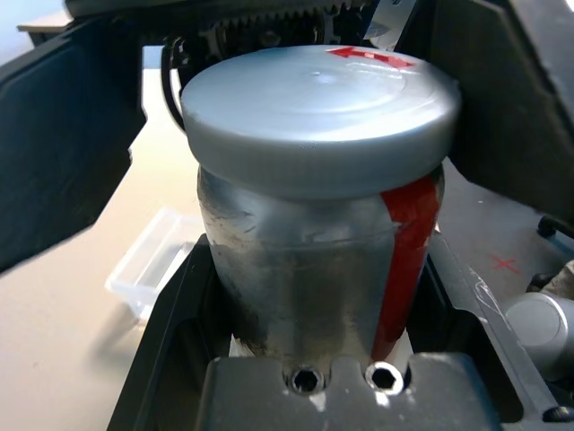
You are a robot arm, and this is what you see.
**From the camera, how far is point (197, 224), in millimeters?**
Roughly 357 millimetres from the viewpoint.

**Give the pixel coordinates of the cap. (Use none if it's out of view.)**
(318, 117)

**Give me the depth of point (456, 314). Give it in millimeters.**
Somewhere near 83 millimetres.

